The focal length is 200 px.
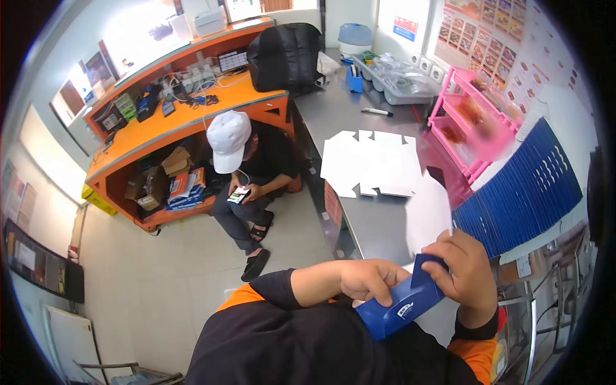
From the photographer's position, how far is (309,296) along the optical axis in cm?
28.1

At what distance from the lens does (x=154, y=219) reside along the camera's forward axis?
1.365 meters

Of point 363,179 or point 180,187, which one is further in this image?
point 180,187

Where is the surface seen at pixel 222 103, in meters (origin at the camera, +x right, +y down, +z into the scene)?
(-0.389, -0.457, 0.840)

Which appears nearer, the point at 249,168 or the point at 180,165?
the point at 180,165

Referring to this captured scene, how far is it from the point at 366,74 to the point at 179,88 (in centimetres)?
111.1

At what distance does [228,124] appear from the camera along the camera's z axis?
66.2cm

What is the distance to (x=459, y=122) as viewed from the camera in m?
0.526

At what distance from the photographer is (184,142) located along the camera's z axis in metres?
1.346

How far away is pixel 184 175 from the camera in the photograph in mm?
1429

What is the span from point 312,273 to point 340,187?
13.93 inches

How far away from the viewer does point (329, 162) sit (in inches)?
24.99

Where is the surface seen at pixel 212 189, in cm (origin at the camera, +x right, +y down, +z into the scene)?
(-69.2, -5.0, 142.2)

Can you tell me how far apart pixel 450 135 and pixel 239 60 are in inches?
49.34

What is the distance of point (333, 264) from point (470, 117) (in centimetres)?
81.9

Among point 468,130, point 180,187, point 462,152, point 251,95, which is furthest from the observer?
point 180,187

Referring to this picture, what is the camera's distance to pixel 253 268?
1250 millimetres

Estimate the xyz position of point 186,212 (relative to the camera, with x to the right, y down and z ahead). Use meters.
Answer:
(-0.929, 0.135, 1.394)

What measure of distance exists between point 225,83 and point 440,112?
116.5 centimetres

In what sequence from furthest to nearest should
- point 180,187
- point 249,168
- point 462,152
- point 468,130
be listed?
point 249,168 → point 180,187 → point 462,152 → point 468,130

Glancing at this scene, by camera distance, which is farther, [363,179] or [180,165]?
[180,165]

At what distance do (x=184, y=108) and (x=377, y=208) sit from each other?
3.521ft

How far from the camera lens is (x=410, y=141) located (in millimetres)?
645
